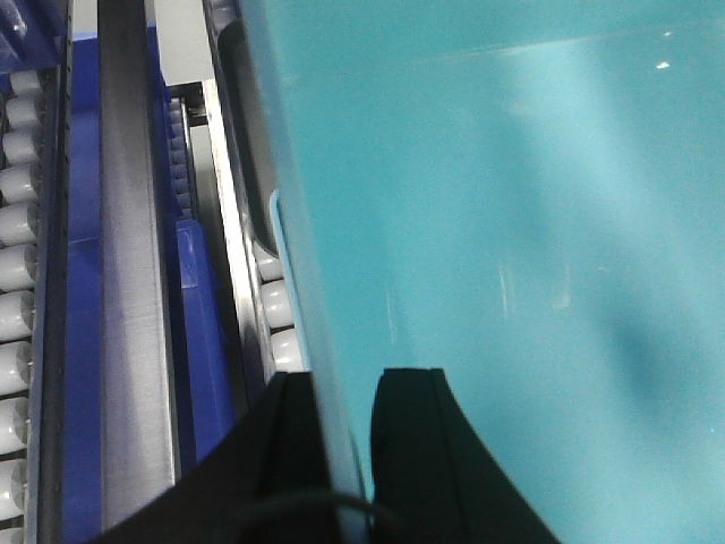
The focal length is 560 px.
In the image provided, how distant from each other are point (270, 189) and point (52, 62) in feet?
0.75

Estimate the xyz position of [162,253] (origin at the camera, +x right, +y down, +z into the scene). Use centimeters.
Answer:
(-11.8, 0.4, 35.5)

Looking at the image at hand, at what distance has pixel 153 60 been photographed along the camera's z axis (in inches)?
16.98

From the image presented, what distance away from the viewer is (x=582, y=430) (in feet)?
0.66

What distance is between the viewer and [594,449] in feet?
0.65

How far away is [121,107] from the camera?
399 mm

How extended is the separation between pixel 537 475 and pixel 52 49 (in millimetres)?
485

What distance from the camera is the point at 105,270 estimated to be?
0.34 metres

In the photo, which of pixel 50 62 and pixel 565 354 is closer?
pixel 565 354

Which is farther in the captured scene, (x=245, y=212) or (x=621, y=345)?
(x=245, y=212)

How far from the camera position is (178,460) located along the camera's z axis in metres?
0.30

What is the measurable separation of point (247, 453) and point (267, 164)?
36.7 cm

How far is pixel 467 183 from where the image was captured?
0.696 feet

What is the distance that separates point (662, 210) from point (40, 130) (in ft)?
1.44

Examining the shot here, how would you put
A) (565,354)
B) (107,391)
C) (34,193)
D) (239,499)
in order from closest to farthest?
(239,499) → (565,354) → (107,391) → (34,193)

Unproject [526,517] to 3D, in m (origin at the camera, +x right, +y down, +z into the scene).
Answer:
(0.022, 0.034, 0.070)

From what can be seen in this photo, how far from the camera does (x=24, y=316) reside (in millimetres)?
376

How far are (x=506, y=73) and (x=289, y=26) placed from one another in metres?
0.09

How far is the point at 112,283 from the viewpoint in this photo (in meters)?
0.34

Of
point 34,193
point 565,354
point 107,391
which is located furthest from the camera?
point 34,193

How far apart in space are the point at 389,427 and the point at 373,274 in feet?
0.43

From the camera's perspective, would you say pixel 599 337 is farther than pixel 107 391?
No

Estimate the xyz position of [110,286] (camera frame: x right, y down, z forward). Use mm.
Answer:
(-143, 23, 338)
